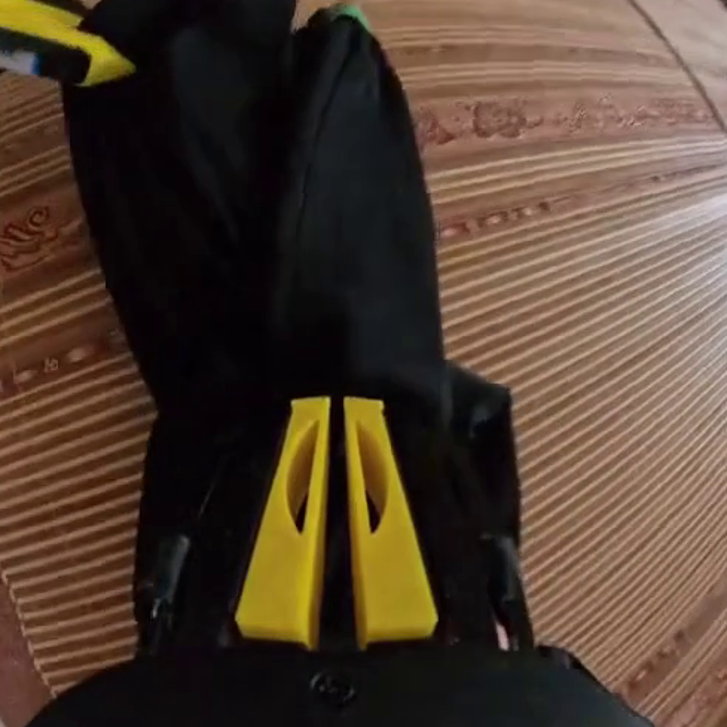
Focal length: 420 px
(1) How far is the surface at x=507, y=185 from where the picture was taken? Measure in metres.
Solution: 0.305
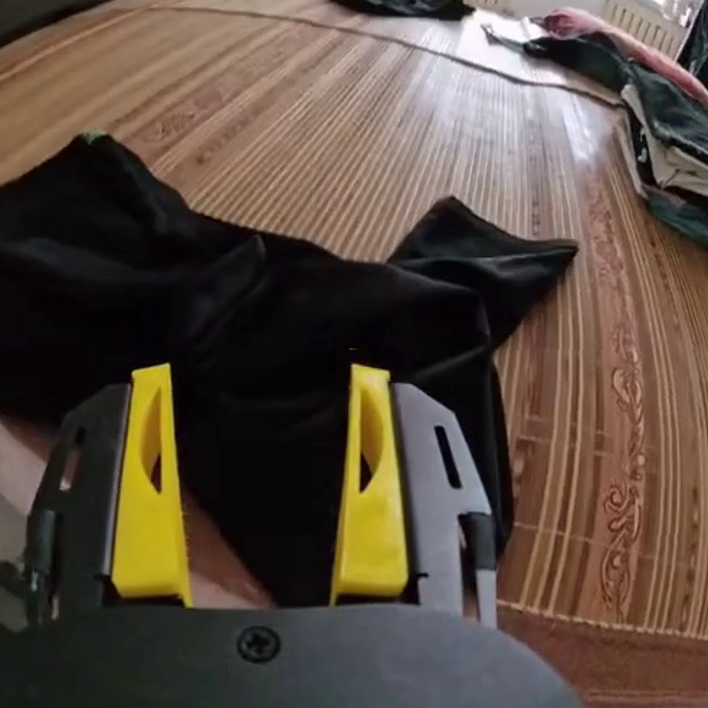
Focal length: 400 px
(2) How far is the surface at x=69, y=138 from where the picture was taken? Measure in metres.
Solution: 0.419
